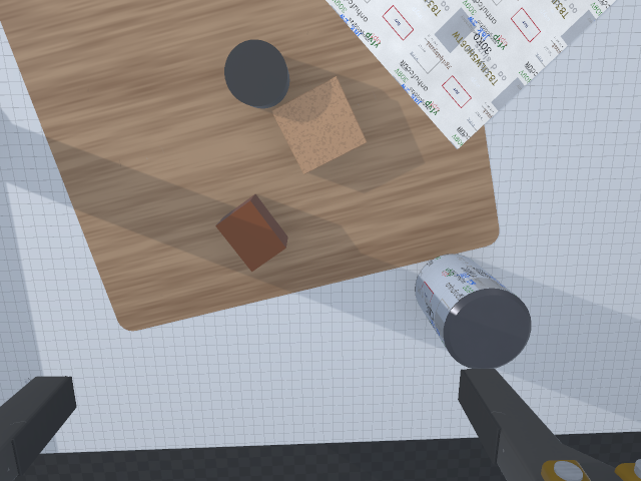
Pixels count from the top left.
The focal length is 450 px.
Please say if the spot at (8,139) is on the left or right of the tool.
Left.
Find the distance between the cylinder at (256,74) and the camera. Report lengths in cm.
37.0 centimeters.
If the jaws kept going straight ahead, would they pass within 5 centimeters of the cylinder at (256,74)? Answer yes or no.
No.
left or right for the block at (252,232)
Left.
